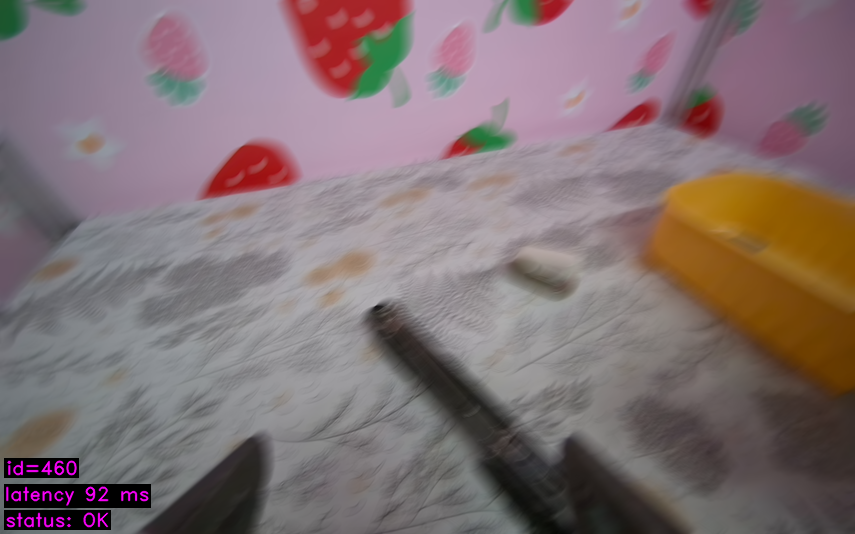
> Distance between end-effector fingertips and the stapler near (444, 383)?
12.4 cm
